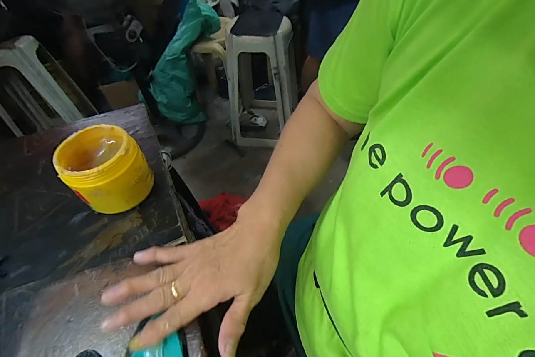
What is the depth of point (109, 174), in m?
0.323
